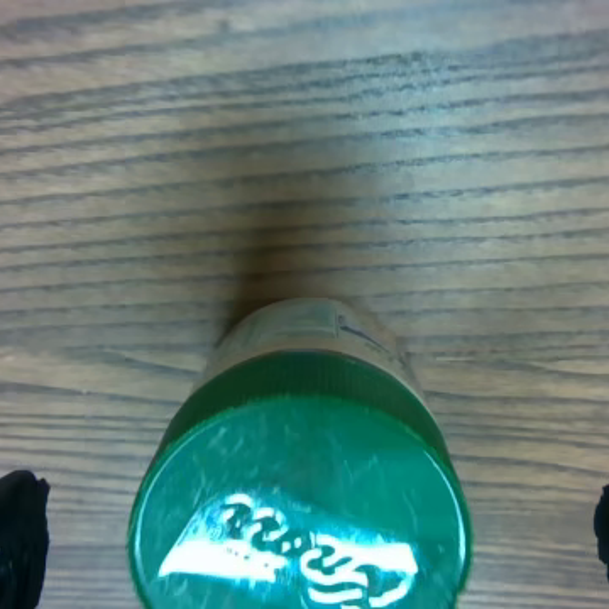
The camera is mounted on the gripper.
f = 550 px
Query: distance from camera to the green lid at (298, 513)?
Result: Its depth is about 9.8 cm.
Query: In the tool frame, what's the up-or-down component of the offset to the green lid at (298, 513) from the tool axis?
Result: You need 0.4 cm down.
